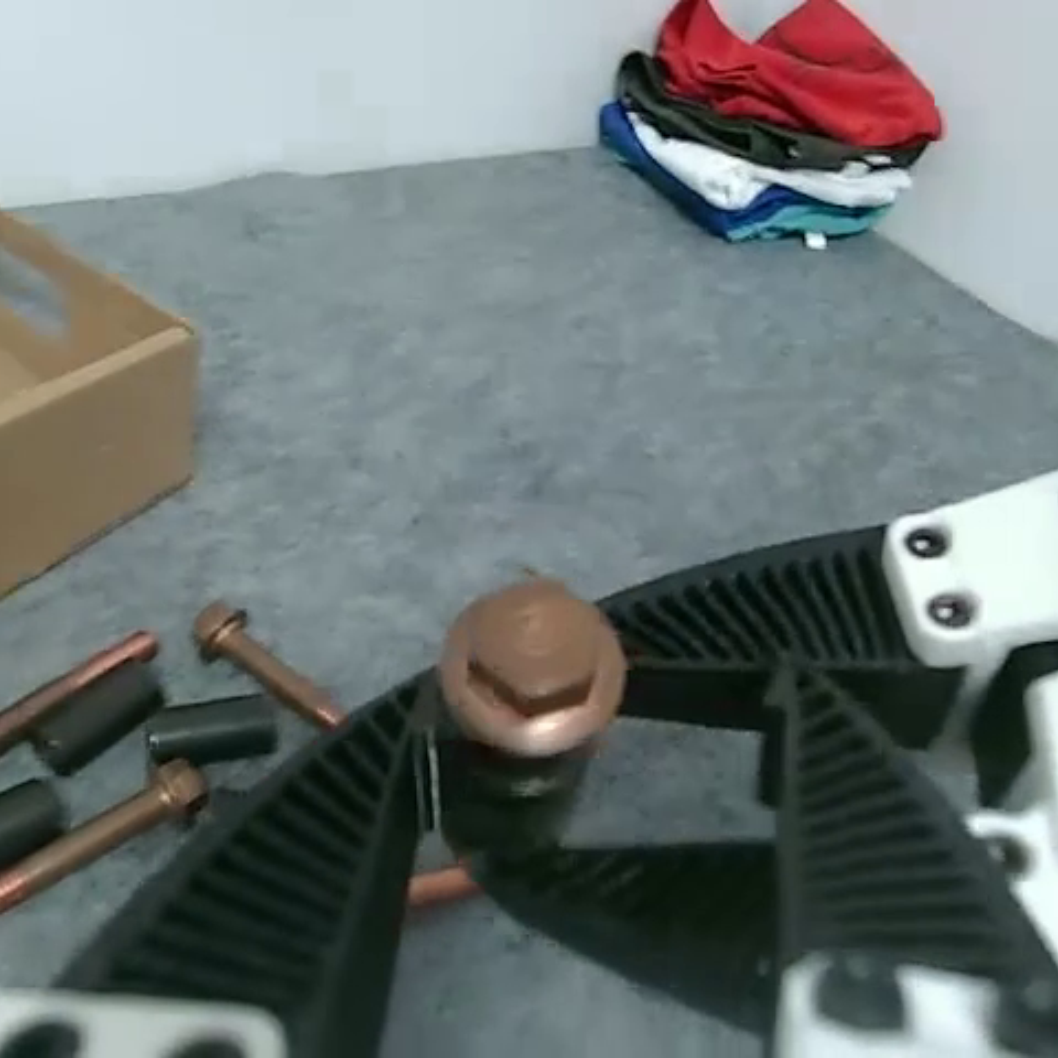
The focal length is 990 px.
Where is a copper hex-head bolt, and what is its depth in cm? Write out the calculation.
Location: (532, 671)
Edges: (445, 700), (619, 642)
Span in the image = √((619 - 445)² + (700 - 642)²) = 183 px
Actual span ≈ 2.2 cm
Depth = focal length · actual span / span in the image = 990 · 2.2 / 183 = 11.9 cm
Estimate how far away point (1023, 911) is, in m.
0.088
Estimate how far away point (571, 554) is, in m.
0.399
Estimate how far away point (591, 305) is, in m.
0.545
